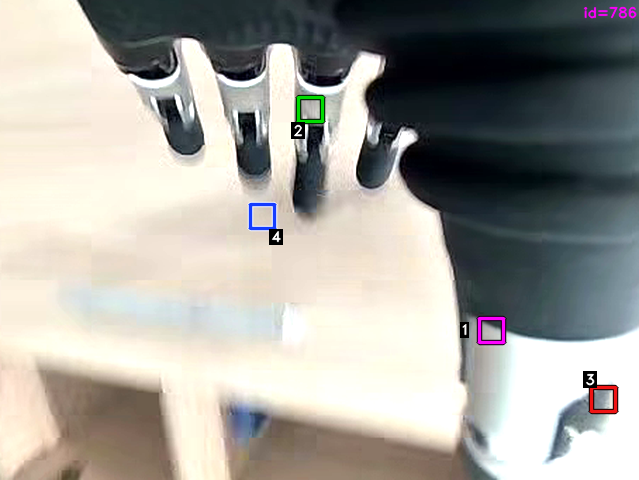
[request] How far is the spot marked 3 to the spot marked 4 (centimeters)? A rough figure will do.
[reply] Just about 19 cm.
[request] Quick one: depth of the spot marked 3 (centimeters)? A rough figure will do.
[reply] About 8 cm from the camera.
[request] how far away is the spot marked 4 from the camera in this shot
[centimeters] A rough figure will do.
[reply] The depth is 24 cm.
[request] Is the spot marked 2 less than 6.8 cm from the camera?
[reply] No
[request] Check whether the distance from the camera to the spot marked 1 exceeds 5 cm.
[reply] Yes
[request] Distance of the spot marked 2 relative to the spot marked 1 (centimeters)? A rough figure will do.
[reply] Estimated: 9 cm.
